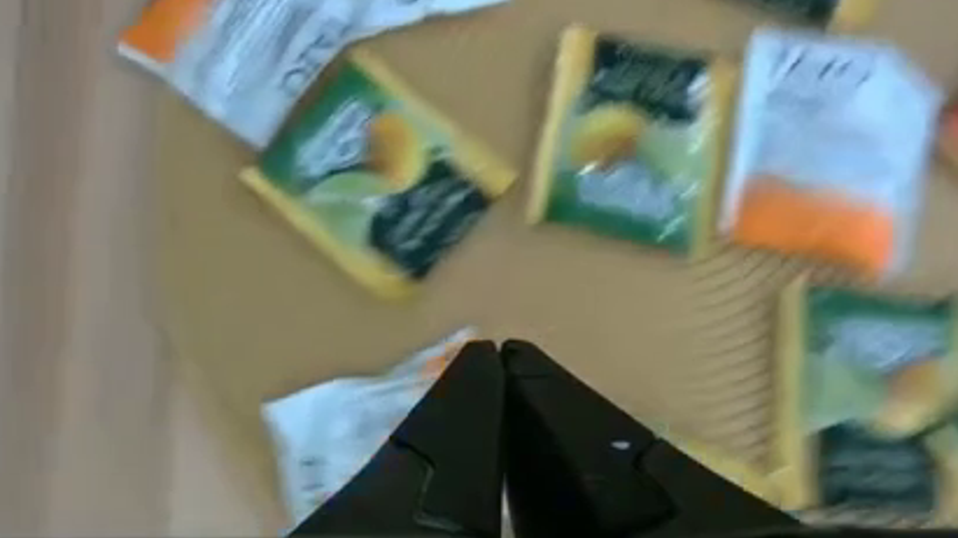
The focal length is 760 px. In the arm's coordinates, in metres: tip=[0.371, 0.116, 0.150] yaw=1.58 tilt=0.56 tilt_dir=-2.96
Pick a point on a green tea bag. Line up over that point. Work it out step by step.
Green tea bag: pixel (877, 355)
Where the gripper would land: (521, 395)
Error right in the image ≈ 0.121 m
Error up in the image ≈ 0.013 m
Image right, in the arm's axes = (cos(yaw), sin(yaw)) = (cos(1.58), sin(1.58)) = (-0.009, 1.000)
Image up, in the arm's axes = (-sin(yaw), cos(yaw)) = (-1.000, -0.009)
Move = error right * image right + error up * image up = 0.121 * (-0.009, 1.000) + 0.013 * (-1.000, -0.009) = (-0.014, 0.121) m
Goal = tip + move = (0.371, 0.116) + (-0.014, 0.121) = (0.357, 0.237) m
Length of the move = sqrt((-0.014)^2 + 0.121^2) = 0.122 m
Already lined up (within 0.02 m)? 0.122 >= 0.02, so no
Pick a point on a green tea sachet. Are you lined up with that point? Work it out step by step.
Green tea sachet: pixel (639, 98)
Where the gripper would land: (521, 395)
Error right in the image ≈ 0.045 m
Error up in the image ≈ 0.106 m
Image right, in the arm's axes = (cos(yaw), sin(yaw)) = (cos(1.58), sin(1.58)) = (-0.009, 1.000)
Image up, in the arm's axes = (-sin(yaw), cos(yaw)) = (-1.000, -0.009)
Move = error right * image right + error up * image up = 0.045 * (-0.009, 1.000) + 0.106 * (-1.000, -0.009) = (-0.106, 0.044) m
Goal = tip + move = (0.371, 0.116) + (-0.106, 0.044) = (0.265, 0.160) m
Length of the move = sqrt((-0.106)^2 + 0.044^2) = 0.115 m
Lined up (within 0.02 m)? 0.115 >= 0.02, so no
